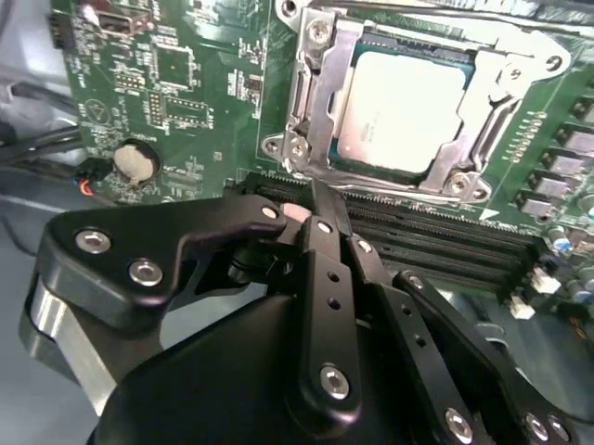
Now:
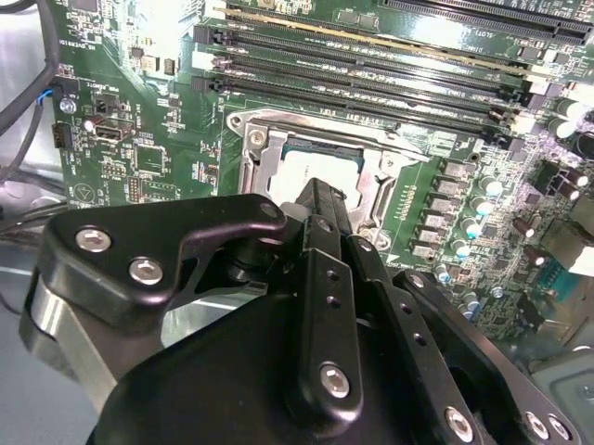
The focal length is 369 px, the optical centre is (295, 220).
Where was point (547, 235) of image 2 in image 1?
out of view
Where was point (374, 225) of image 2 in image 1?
[473, 168]
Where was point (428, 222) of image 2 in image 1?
[555, 167]
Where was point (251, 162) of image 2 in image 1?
[307, 71]
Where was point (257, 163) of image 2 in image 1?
[316, 72]
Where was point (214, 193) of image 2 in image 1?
[257, 116]
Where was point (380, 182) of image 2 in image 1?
[494, 104]
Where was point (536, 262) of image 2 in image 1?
out of view
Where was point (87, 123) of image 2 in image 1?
[88, 9]
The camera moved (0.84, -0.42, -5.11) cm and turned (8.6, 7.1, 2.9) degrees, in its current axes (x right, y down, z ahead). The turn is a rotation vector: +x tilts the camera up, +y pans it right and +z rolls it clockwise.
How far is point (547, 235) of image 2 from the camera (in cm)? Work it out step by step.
Match in image 1: out of view, so can't triangulate
Depth by eye ≈ 21.4 cm
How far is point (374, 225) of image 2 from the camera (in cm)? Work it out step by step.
Match in image 1: (473, 168)
Lens distortion: small
Without the rotation = (473, 168) rotated by (-8.6, -7.1, -2.9) degrees = (417, 218)
Shift in x = 417 − 374 = 43 px
Pixels from centre = 417 − 295 = 122 px
Depth = (focal length × move right − pixels from centre × move ahead) ÷ shift = (369 × 0.84 − 122 × (-5.11)) ÷ 43 = (309.96 − (-623.42)) ÷ 43 = 933.38 ÷ 43 = 21.7 cm
